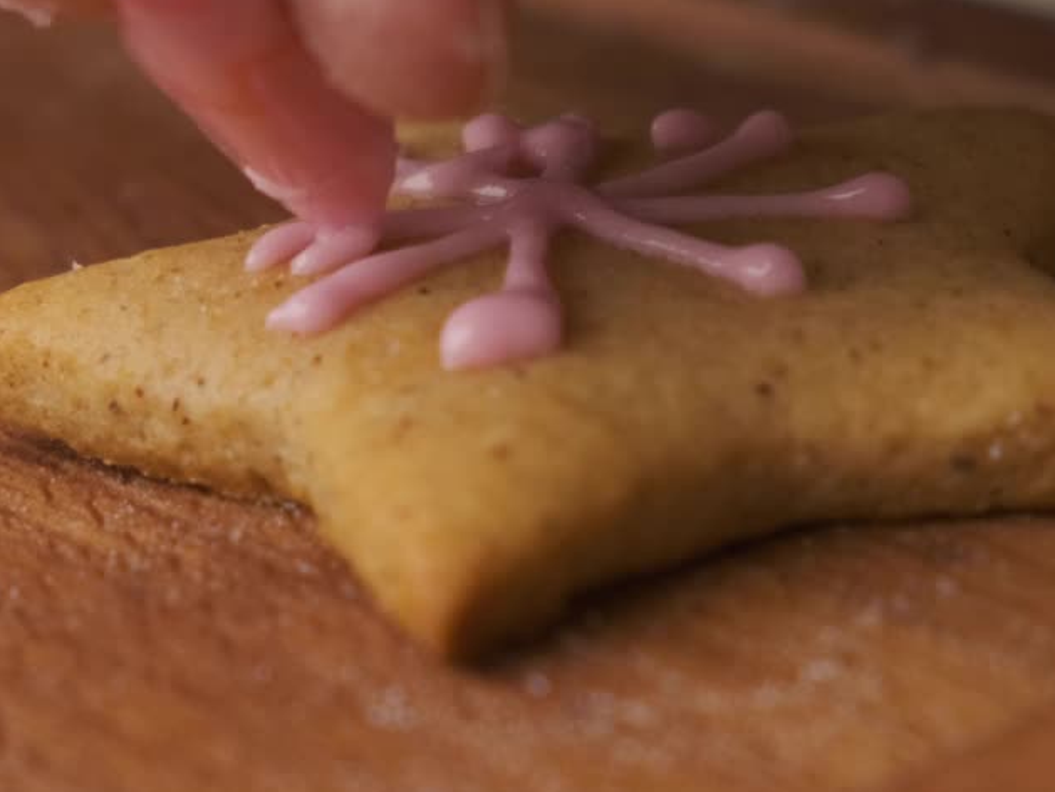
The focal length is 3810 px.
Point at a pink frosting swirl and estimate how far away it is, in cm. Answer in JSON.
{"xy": [550, 203], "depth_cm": 25.5}
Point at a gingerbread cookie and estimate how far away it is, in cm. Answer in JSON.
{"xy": [623, 359], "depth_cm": 23.9}
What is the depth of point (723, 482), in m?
0.236
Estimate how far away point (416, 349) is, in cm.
24.2
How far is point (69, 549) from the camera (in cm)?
24.5
